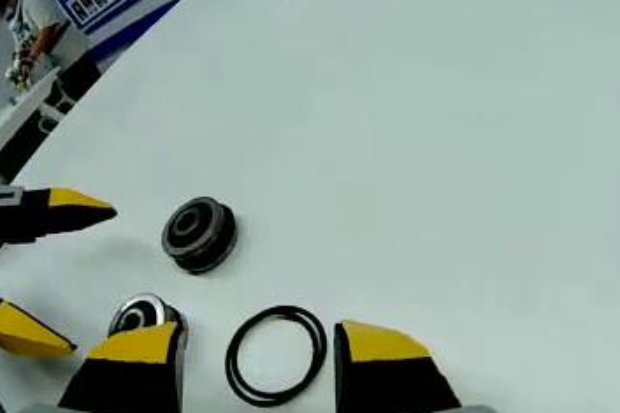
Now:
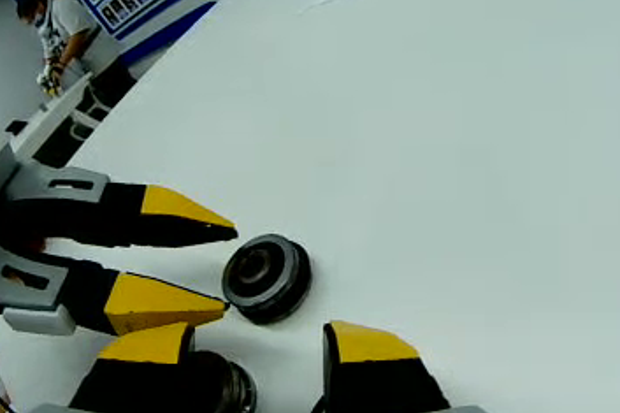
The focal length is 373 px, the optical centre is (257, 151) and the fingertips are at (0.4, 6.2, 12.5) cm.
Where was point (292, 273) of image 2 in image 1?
[217, 227]
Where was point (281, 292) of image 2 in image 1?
[208, 242]
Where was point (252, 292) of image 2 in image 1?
[184, 243]
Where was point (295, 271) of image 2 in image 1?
[220, 226]
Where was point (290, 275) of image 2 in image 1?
[215, 228]
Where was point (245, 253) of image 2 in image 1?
[181, 213]
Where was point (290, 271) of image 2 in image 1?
[215, 226]
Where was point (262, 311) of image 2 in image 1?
[192, 259]
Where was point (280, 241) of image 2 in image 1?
[211, 202]
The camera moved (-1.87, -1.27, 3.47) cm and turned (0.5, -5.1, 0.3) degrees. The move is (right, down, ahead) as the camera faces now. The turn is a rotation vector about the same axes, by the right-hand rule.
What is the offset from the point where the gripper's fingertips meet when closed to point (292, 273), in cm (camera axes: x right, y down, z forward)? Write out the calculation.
Same point in image 1: (217, 227)
Lens distortion: too large to triangulate
Depth by eye ≈ 15.9 cm
Right of the camera ≈ 1.5 cm
Down from the camera ≈ 5.4 cm
Offset = (right, down, depth) − fingertips = (1.5, 5.4, 15.9) − (0.4, 6.2, 12.5) = (1.1, -0.8, 3.4) cm
Between the fingers? no
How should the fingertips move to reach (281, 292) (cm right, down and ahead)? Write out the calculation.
Same point in image 1: (208, 242)
Lens distortion: too large to triangulate
Depth by eye ≈ 15.4 cm
Right of the camera ≈ 1.0 cm
Down from the camera ≈ 6.1 cm
Offset = (right, down, depth) − fingertips = (1.0, 6.1, 15.4) − (0.4, 6.2, 12.5) = (0.6, -0.1, 2.9) cm
Between the fingers? no
